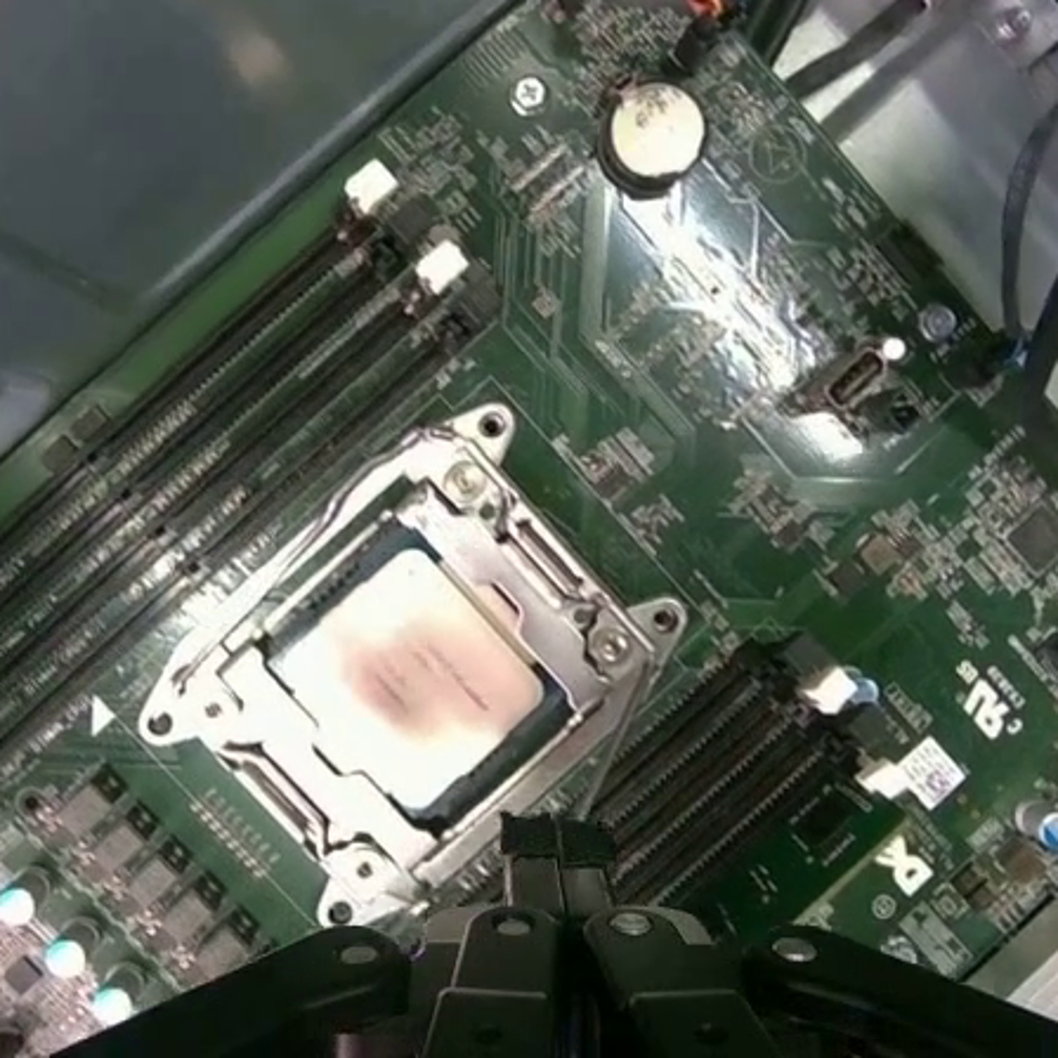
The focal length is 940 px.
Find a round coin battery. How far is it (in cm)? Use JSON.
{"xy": [645, 131], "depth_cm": 19.5}
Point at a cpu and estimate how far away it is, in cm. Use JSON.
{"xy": [405, 681], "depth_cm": 19.4}
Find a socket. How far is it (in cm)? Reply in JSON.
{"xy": [563, 558], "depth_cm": 19.8}
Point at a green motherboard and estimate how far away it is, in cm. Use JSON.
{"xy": [763, 421], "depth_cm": 20.4}
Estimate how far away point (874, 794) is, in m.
0.190
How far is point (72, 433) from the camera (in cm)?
19.6
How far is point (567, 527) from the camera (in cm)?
20.2
